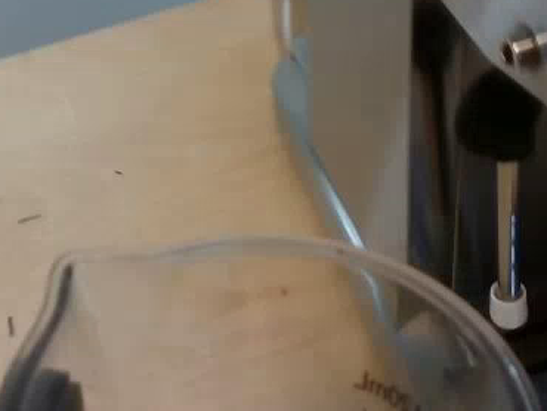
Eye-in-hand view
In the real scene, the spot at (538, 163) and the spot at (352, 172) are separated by 0.087 m, point to point.
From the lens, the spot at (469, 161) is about 0.298 m away.
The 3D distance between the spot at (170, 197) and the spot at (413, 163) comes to 0.215 m.
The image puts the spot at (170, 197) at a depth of 0.490 m.
